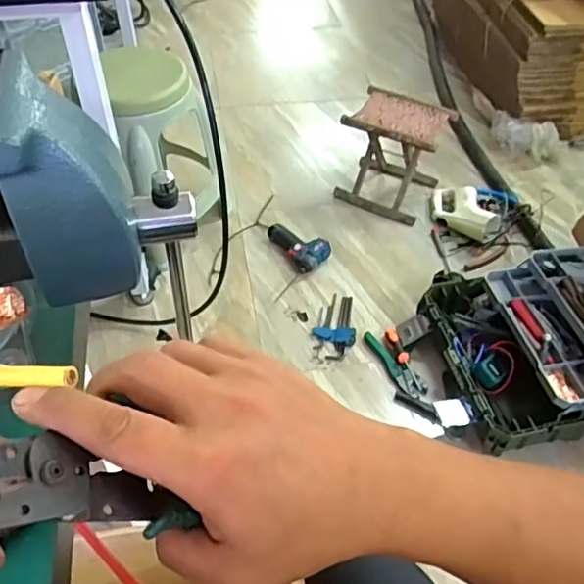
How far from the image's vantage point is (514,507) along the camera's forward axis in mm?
256

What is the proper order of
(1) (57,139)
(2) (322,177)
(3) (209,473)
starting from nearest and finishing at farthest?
(3) (209,473) → (1) (57,139) → (2) (322,177)

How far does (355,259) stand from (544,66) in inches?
41.31

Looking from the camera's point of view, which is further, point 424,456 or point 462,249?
point 462,249

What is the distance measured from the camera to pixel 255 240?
6.069ft

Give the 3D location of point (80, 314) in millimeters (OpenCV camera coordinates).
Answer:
(-170, 18, 476)

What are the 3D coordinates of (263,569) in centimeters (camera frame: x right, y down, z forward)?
(-1.1, 10.5, 22.5)

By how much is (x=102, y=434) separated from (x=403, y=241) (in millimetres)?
1720

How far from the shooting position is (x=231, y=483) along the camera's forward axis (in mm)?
215

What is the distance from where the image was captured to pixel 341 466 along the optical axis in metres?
0.24

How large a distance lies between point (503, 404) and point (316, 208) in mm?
891

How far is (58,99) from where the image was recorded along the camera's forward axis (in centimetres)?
36.8

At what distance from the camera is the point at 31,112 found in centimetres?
34.1

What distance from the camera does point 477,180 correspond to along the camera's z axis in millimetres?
2100

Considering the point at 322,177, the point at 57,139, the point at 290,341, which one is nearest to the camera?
the point at 57,139

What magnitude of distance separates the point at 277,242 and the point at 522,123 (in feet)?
3.41

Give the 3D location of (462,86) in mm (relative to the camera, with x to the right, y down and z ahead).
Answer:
(759, -911, 2631)

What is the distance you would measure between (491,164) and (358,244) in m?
0.67

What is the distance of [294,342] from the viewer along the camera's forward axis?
5.079 feet

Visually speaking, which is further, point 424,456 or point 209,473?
point 424,456

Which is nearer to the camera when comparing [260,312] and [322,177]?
[260,312]

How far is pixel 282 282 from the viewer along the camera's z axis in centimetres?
172.7

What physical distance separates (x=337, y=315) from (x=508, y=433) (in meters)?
0.54
